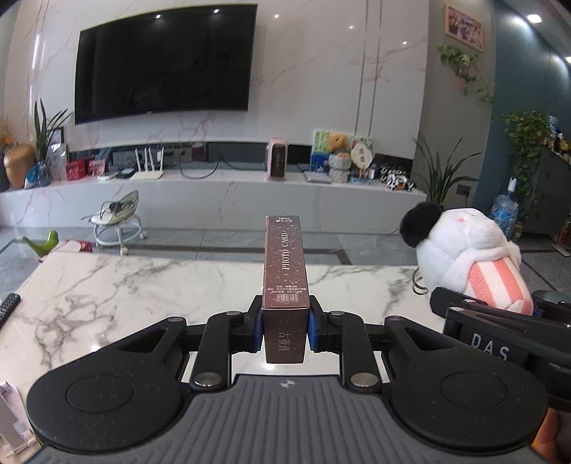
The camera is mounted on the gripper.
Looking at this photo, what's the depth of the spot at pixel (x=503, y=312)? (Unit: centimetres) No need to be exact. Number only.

10

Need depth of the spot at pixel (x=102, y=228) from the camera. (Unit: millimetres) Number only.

1339

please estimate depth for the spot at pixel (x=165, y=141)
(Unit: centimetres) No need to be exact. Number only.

154

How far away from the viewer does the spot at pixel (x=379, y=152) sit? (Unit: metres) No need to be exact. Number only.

1.71

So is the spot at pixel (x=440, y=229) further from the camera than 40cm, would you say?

No.

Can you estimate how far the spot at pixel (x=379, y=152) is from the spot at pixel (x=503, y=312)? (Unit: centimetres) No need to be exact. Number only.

182

